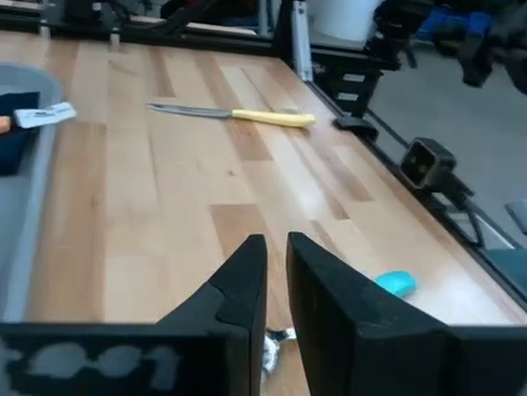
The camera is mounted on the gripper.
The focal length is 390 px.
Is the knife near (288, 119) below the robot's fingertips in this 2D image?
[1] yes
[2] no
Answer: [2] no
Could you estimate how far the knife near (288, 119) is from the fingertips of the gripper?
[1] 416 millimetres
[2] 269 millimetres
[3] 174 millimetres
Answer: [1] 416 millimetres
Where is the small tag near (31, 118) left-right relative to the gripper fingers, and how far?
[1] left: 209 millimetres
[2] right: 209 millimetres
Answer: [1] left: 209 millimetres
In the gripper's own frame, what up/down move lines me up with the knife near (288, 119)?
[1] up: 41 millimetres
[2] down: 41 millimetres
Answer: [2] down: 41 millimetres
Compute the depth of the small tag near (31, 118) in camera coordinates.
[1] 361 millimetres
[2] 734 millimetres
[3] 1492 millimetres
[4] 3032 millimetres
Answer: [1] 361 millimetres
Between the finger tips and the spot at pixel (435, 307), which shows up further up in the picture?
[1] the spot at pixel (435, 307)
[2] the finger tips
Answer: [2] the finger tips
